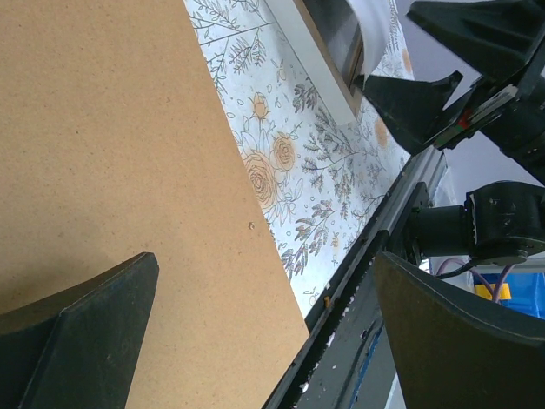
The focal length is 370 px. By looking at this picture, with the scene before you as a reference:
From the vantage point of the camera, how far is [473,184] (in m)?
0.74

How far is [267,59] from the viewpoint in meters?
0.28

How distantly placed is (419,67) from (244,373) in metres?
0.64

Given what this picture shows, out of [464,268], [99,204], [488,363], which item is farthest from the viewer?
[464,268]

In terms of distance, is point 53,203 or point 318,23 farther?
point 318,23

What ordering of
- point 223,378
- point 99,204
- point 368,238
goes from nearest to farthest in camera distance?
point 99,204, point 223,378, point 368,238

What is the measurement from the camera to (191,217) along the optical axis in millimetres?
201

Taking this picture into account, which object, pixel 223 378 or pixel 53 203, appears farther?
pixel 223 378

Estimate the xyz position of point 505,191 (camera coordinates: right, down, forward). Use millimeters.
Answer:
(250, -14, 399)

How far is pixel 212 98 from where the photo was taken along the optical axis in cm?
22.3

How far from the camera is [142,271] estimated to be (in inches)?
5.07

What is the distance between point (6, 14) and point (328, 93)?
0.818ft

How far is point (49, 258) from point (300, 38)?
24.8cm

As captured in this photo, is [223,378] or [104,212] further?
[223,378]

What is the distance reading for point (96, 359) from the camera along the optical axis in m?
0.09

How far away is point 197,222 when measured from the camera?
204 millimetres

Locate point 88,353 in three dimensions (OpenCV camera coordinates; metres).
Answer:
(-0.045, 0.036, 0.090)

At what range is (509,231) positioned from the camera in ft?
1.24

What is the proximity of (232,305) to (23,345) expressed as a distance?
6.02 inches

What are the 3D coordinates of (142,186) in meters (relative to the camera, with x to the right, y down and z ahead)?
(-0.062, -0.009, 0.180)

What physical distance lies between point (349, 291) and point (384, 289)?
212mm

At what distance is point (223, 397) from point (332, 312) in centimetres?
13.7

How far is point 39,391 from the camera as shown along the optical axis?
0.233ft
